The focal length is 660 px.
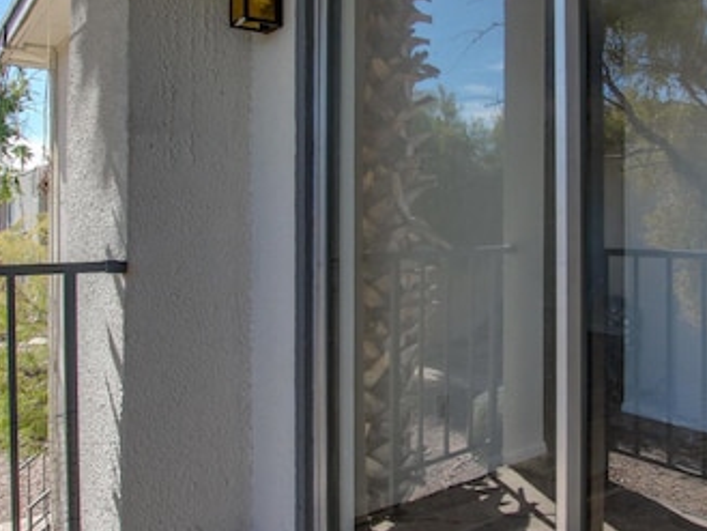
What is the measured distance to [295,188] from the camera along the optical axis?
2.24 m

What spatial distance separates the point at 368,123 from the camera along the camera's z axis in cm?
209

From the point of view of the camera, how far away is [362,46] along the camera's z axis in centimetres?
210

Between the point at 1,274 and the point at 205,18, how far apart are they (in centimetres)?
109

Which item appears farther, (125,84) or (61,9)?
(61,9)

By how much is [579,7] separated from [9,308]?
1.85 m

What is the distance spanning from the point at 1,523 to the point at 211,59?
5.26 metres

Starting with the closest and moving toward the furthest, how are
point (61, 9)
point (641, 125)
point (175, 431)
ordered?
point (641, 125), point (175, 431), point (61, 9)

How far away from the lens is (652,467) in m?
1.71

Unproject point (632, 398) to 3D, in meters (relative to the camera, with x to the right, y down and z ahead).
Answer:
(0.72, 0.34, 1.66)

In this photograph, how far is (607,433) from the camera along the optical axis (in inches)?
57.3

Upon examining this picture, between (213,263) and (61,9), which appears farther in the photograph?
(61,9)

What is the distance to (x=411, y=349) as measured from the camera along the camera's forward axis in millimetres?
2012

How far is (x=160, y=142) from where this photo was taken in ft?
7.60

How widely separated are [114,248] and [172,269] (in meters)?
0.20

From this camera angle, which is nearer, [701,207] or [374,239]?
[374,239]

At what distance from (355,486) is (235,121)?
4.43ft

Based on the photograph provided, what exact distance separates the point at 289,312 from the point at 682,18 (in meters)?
1.76

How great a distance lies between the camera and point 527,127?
5.05ft

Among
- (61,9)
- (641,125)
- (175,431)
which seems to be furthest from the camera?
(61,9)

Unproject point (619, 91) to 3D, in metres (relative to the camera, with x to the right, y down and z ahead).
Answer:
(0.74, -0.48, 1.75)

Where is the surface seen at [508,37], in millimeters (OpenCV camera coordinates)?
(400, -588, 1638)

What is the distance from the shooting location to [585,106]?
136 cm
